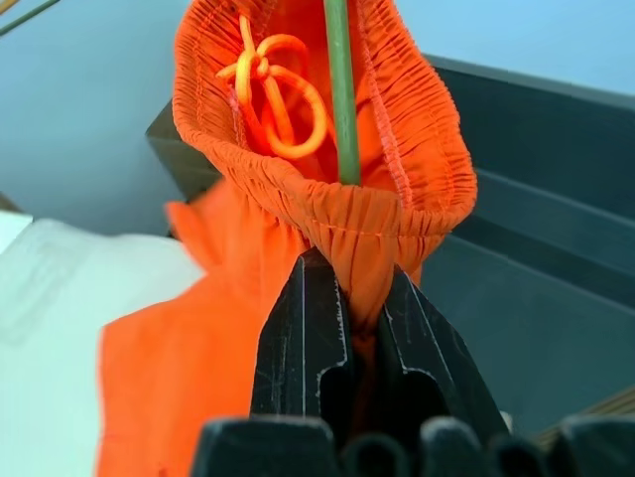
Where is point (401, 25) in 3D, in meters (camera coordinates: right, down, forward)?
(0.029, -0.071, 0.132)

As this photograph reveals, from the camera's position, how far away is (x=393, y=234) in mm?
70

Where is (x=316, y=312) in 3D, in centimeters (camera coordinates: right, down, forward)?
(0.0, 1.3, 6.6)

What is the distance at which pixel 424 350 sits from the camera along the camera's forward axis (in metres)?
0.063

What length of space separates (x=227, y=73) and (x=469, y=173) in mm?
84

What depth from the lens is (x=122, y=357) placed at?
0.288 meters

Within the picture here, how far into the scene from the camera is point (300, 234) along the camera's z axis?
10.1 cm

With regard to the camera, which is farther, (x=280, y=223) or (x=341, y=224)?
(x=280, y=223)

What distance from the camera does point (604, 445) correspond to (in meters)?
0.048

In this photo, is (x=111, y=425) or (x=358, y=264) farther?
(x=111, y=425)

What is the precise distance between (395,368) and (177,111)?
98 millimetres

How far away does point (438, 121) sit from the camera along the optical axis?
0.124 metres

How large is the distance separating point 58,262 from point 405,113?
0.400 metres

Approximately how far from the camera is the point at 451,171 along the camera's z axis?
0.376 feet

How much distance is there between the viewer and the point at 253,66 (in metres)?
0.125

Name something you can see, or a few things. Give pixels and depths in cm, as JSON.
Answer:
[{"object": "orange drawstring", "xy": [272, 84], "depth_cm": 12.6}]

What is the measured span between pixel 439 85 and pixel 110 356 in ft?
0.978
